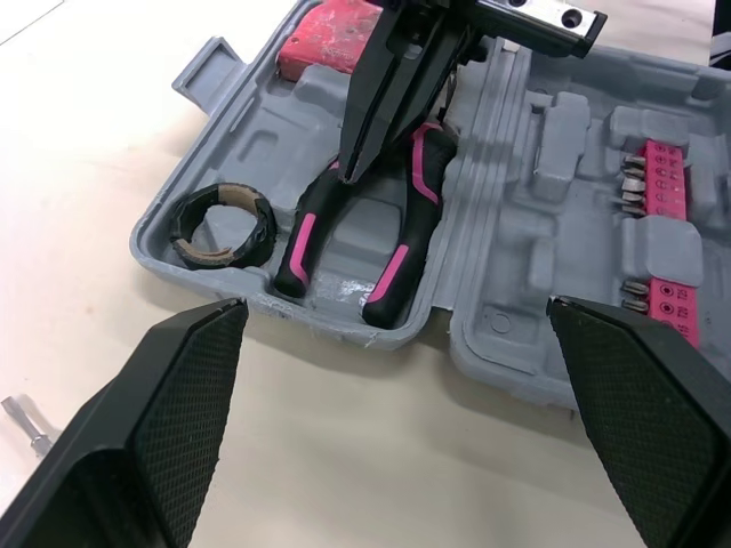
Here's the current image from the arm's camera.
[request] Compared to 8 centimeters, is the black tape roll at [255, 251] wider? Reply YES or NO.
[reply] NO
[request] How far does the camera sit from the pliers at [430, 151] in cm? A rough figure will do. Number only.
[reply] 20
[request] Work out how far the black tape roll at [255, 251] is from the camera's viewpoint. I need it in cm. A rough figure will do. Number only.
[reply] 18
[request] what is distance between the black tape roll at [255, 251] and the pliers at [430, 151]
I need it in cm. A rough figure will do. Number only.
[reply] 9
